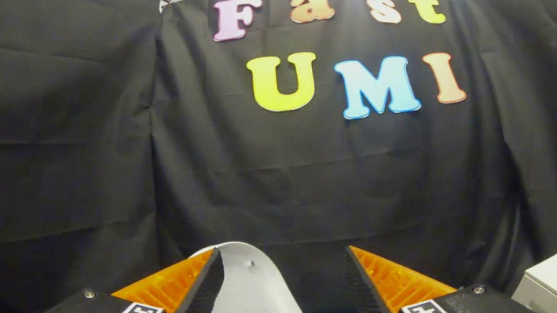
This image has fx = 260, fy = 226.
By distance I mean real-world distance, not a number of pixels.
[INFO] pixel column 360, row 193 → pixel column 327, row 114 length: 409 mm
[INFO] distance between pixel column 466, row 169 and pixel column 305, row 161: 753 mm
[INFO] nearer item, pixel column 179, row 34 vs pixel column 305, row 161: Pixel column 305, row 161
[INFO] 3D dist pixel column 111, row 285 to pixel column 179, row 34: 1511 mm
